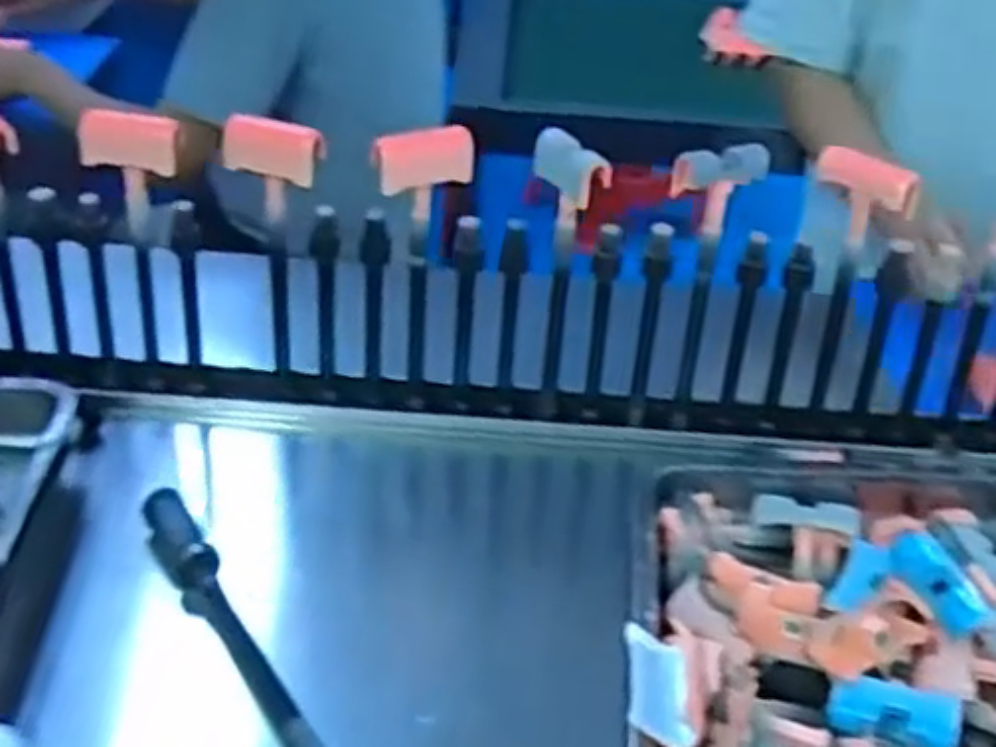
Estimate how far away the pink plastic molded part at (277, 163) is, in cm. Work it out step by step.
Opposite edges: (270, 118), (270, 224)
Physical size: about 8.4 cm
Size in the image = 224 - 118 = 106 px
Focal length: about 1190 px
Distance = focal length * physical size / size in the image = 1190 * 8.4 / 106 = 94.3 cm
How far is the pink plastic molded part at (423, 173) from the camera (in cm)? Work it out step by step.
Opposite edges: (373, 158), (475, 158)
Physical size: about 8.1 cm
Size in the image = 475 - 373 = 102 px
Distance = focal length * physical size / size in the image = 1190 * 8.1 / 102 = 94.5 cm
